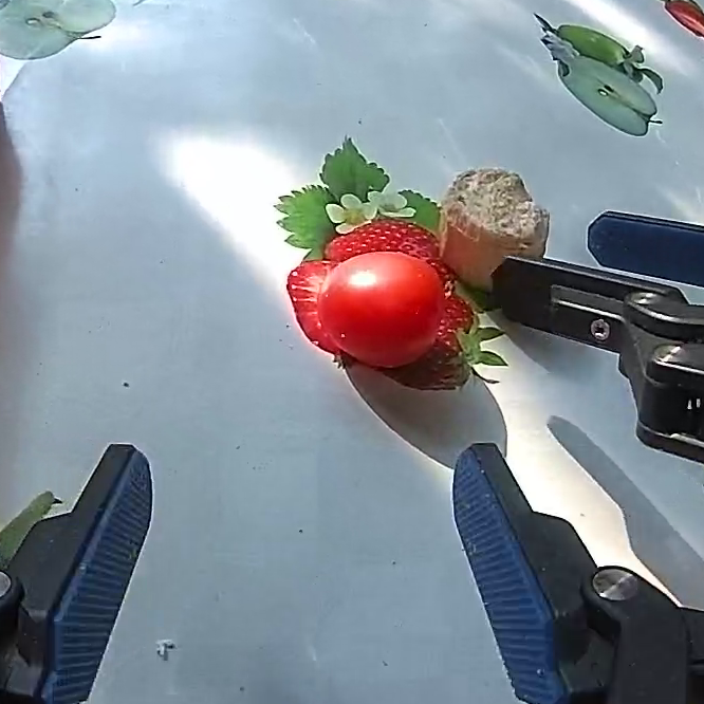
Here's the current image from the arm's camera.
A grasp on the red tomato at pixel (383, 303) requires a jaw opening of about 3.1 cm.
The z-distance from the camera to the red tomato at pixel (383, 303) is 16.8 cm.
